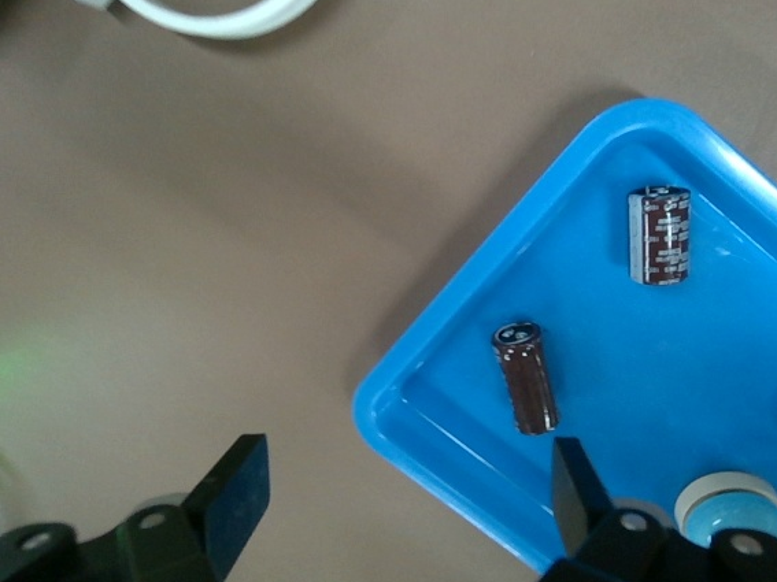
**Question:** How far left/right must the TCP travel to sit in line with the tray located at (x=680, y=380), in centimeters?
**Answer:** Roughly 15 centimeters to the right.

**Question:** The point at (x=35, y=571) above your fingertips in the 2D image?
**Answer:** No.

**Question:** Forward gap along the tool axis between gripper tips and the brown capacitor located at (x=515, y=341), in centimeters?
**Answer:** 14 centimeters from the fingertips.

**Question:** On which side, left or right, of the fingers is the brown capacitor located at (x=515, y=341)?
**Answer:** I'm going with right.

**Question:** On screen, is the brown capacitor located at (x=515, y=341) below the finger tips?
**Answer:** No.

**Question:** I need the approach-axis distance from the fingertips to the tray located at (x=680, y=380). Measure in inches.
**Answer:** 6 inches.

